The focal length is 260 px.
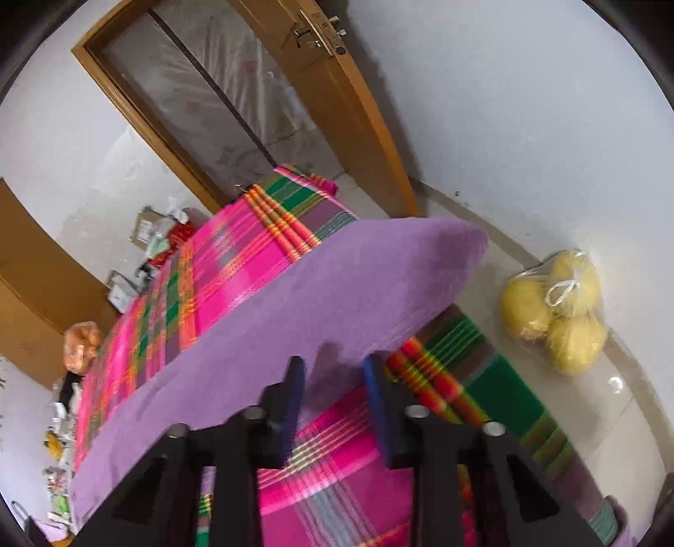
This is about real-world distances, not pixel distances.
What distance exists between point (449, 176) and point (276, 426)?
1.133 meters

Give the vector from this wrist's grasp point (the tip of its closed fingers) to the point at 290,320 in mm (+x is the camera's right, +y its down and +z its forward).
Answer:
(-29, -20, 34)

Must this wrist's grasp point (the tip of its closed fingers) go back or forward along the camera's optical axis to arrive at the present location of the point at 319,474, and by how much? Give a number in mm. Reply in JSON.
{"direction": "back", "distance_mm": 27}

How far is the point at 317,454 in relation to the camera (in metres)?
0.109

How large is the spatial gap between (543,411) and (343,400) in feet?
0.311

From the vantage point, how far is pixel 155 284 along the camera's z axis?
36.7 cm

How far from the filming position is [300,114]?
4.490 ft

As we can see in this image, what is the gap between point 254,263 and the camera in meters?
0.231

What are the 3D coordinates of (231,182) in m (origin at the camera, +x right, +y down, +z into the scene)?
(-0.671, -0.741, 1.493)

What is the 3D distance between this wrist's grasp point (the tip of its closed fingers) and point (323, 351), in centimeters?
1.3

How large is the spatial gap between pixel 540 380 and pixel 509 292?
0.279 meters

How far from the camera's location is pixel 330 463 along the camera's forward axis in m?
0.104

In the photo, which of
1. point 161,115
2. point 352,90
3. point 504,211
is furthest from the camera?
point 161,115

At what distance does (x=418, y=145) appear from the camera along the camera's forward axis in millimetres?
967

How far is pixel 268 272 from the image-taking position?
21.1cm

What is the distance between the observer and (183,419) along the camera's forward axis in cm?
15.2

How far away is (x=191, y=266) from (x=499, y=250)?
0.967 meters

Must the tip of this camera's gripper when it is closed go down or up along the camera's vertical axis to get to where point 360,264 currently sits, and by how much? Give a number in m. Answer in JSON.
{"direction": "up", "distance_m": 0.055}

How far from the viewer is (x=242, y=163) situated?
57.01 inches

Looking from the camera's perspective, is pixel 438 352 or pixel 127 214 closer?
pixel 438 352

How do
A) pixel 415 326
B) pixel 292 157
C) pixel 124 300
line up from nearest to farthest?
pixel 415 326 → pixel 124 300 → pixel 292 157

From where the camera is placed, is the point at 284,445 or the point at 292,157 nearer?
the point at 284,445

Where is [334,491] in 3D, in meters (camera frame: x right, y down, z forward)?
(0.000, 0.090, 0.095)

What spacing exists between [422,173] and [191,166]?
123.9 centimetres

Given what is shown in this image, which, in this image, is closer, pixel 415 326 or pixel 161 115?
pixel 415 326

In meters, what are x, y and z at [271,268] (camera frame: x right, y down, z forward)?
(-0.053, -0.023, 0.213)

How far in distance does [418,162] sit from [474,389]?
4.089ft
